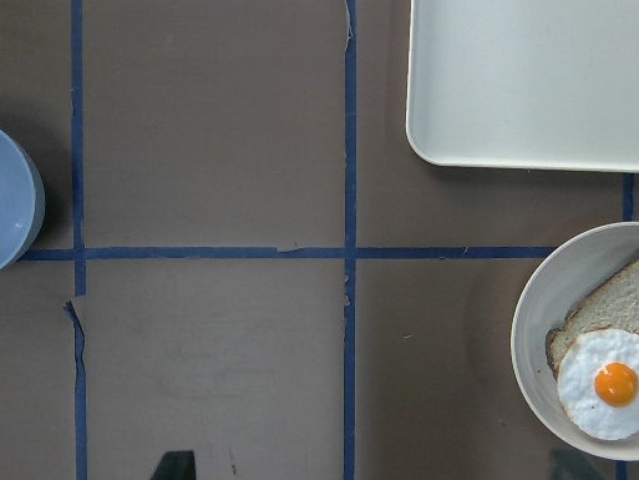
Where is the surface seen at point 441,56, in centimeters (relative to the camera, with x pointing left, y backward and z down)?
(-10.5, -50.2, -15.7)

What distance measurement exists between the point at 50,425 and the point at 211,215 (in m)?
0.24

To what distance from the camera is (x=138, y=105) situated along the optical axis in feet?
1.68

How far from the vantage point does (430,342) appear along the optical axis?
1.654 ft

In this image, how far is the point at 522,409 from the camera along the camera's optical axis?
50.2cm

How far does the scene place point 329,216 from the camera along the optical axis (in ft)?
1.66

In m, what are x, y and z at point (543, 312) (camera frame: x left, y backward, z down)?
(-0.194, -0.497, 0.063)

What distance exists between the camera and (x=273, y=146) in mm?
509

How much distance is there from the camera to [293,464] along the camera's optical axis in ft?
1.67

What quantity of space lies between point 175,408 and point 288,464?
11.3cm

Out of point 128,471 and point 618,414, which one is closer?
point 618,414

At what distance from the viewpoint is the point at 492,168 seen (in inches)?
19.78

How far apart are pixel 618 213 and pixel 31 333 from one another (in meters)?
0.53

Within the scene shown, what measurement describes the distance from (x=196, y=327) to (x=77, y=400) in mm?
126

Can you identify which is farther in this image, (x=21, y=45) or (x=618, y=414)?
(x=21, y=45)

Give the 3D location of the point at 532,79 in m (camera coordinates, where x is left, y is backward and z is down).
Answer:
(-0.183, -0.500, -0.138)

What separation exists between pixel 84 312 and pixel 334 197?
245 mm

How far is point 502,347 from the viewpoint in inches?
19.77

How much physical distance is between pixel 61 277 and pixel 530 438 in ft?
1.44

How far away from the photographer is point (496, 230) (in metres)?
0.50
